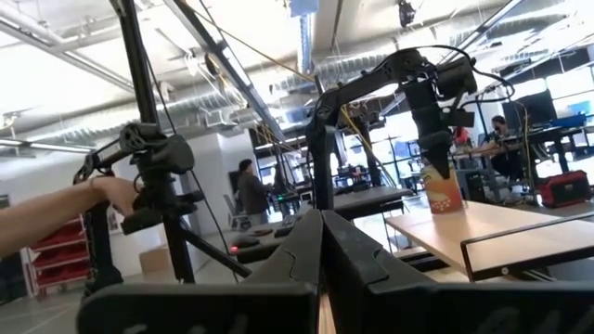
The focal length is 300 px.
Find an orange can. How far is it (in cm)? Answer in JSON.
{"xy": [442, 188], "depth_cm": 63.4}
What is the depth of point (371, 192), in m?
1.364
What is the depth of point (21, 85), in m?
3.393
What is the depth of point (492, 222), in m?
0.494
